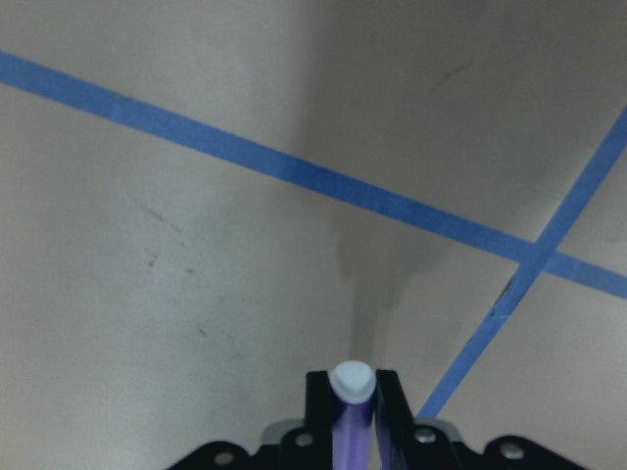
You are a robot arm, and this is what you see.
Question: Give me the depth of the spot at (456,298). (in mm) A rough figure will do. Reply in plain English.
Answer: Measured from the camera, the spot at (456,298) is 197 millimetres away.

Question: which one is more distant the spot at (553,428) or the spot at (167,158)
Reply in plain English.
Answer: Of the spot at (553,428) and the spot at (167,158), the more remote from the camera is the spot at (553,428).

Question: Check whether the distance from the camera to the spot at (310,134) is below 80 millimetres.
Answer: No.

Question: Let me check the distance from the spot at (207,237) to the spot at (167,158). (in mm) A rough figure will do. Reply in plain English.
Answer: In the real scene, the spot at (207,237) and the spot at (167,158) are separated by 34 millimetres, point to point.

Question: How far away from the viewer does the spot at (207,237) sit? (in mm) A rough figure will do. Reply in plain English.
Answer: The distance between the lens and the spot at (207,237) is 177 millimetres.

Question: Could you check if the spot at (382,166) is closer to the camera than 300 millimetres?
Answer: Yes.

Question: what is distance of the spot at (177,248) to the camera
(in mm) A rough figure will do. Reply in plain English.
Answer: The spot at (177,248) appears at a camera distance of 178 millimetres.

